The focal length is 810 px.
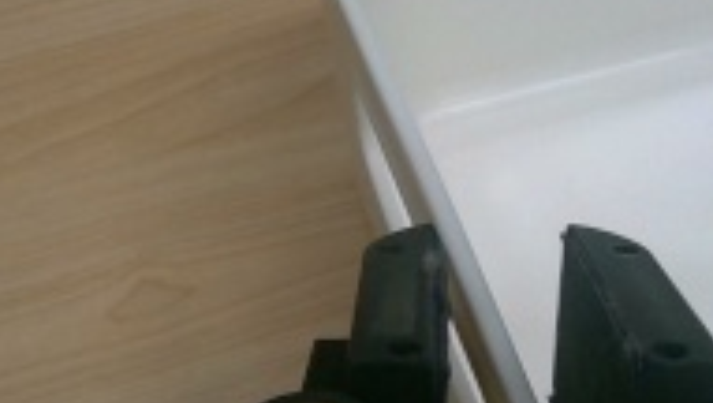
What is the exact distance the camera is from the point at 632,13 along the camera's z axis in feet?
0.754

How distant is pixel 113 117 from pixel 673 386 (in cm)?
21.1

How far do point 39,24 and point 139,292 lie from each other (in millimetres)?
118

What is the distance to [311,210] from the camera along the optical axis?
222mm

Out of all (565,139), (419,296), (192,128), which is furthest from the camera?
(192,128)

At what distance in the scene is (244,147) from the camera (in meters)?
0.239

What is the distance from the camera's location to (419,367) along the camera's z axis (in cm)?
7.7

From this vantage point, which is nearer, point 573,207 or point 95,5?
point 573,207

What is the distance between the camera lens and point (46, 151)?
0.246 m

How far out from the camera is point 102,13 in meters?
0.283

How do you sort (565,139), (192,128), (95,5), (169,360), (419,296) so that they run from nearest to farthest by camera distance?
(419,296) < (169,360) < (565,139) < (192,128) < (95,5)

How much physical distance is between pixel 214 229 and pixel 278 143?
0.033 meters

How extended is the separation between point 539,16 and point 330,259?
8.7 cm

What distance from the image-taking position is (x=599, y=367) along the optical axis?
8.2cm

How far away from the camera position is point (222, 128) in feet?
0.801

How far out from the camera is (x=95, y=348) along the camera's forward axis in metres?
0.202

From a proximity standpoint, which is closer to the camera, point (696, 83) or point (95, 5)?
point (696, 83)

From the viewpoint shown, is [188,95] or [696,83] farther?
[188,95]

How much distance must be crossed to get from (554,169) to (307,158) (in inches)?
2.72

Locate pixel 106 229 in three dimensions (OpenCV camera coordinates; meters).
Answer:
(-0.067, 0.008, 0.225)

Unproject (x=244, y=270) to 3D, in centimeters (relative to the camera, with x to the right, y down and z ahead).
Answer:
(-2.8, 1.8, 21.2)

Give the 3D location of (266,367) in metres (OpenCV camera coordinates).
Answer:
(-0.021, 0.040, 0.194)

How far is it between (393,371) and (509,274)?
0.128 metres
